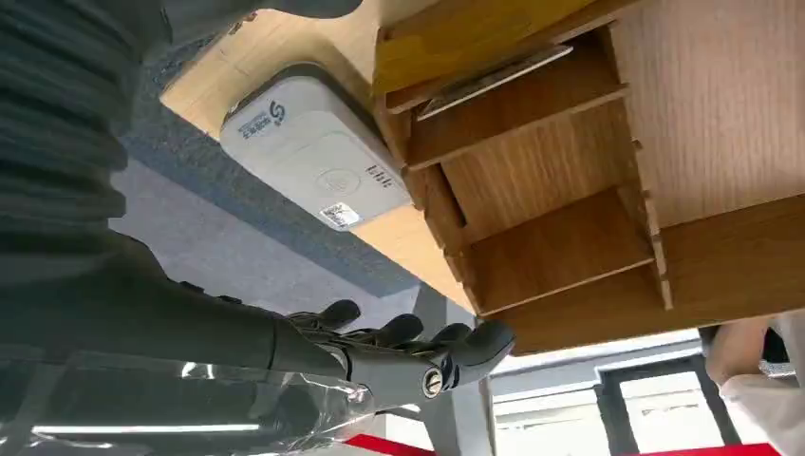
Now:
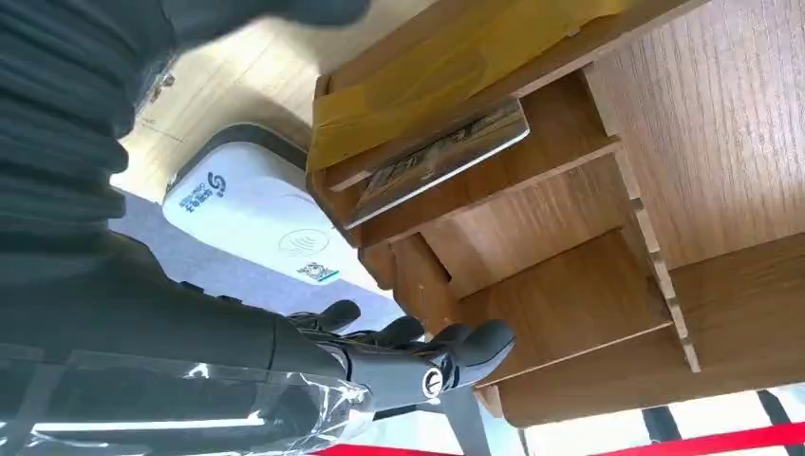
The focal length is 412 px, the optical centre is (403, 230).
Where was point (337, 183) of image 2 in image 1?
[396, 106]
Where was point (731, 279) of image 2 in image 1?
[705, 239]
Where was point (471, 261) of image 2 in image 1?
[484, 207]
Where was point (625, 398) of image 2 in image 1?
[607, 331]
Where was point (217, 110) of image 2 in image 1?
[285, 50]
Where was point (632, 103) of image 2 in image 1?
[638, 74]
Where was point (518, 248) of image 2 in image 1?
[529, 199]
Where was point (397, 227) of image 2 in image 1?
[440, 148]
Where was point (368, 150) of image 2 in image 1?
[425, 81]
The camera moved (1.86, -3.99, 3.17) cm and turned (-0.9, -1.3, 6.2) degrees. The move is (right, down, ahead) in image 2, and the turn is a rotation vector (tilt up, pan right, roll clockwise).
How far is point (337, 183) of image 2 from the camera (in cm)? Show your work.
Same point in image 1: (396, 106)
Lens distortion: small
Without the rotation = (396, 106) rotated by (0.9, 1.3, -6.2) degrees = (392, 100)
Shift in y = 100 - 183 = -83 px
Pixels from centre = 100 - 230 = -130 px
Depth = (focal length × move down - pixels from centre × move ahead) / shift = (412 × (-3.99) - (-130) × 3.17) / (-83) = (-1643.88 - (-412.1)) / (-83) = -1231.78 / (-83) = 14.8 cm
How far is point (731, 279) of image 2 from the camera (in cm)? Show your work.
Same point in image 1: (705, 239)
Lens distortion: small
Without the rotation = (705, 239) rotated by (0.9, 1.3, -6.2) degrees = (719, 199)
Shift in y = 199 - 279 = -80 px
Pixels from centre = 199 - 230 = -31 px
Depth = (focal length × move down - pixels from centre × move ahead) / shift = (412 × (-3.99) - (-31) × 3.17) / (-80) = (-1643.88 - (-98.27)) / (-80) = -1545.61 / (-80) = 19.3 cm
